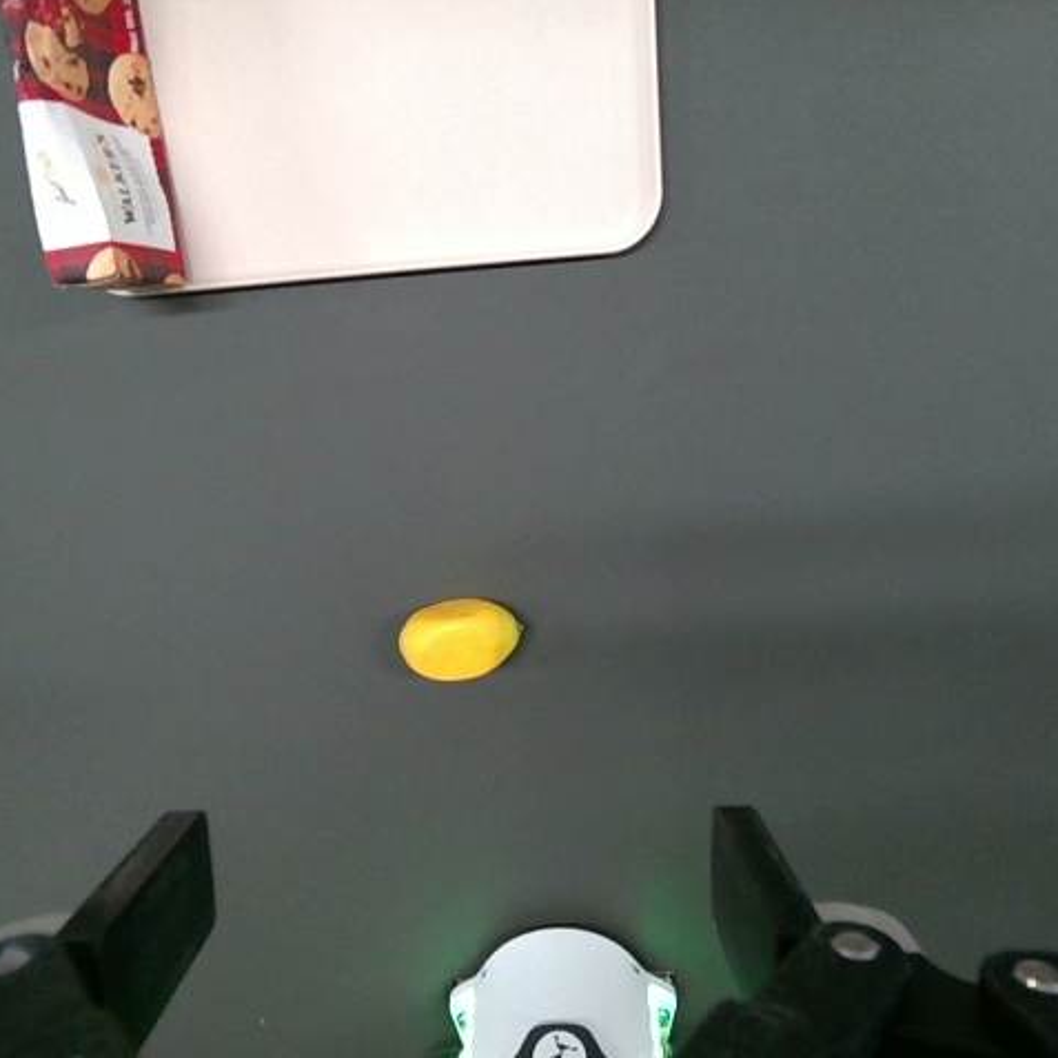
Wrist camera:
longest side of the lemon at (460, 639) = 9 cm
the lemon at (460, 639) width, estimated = 6 cm
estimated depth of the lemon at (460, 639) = 59 cm
